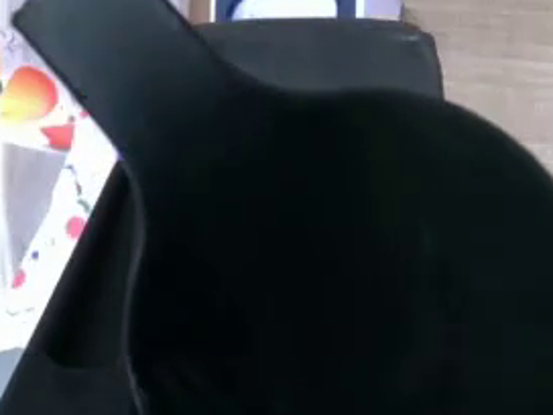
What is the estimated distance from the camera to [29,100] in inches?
14.99

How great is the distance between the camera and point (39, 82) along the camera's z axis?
39.1 centimetres

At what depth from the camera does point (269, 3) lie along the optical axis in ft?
1.164

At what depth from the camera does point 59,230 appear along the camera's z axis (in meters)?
0.380

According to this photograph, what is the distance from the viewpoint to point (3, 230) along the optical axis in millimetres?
487

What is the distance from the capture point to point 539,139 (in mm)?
350

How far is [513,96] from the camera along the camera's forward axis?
1.180 feet

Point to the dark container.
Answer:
(375, 304)
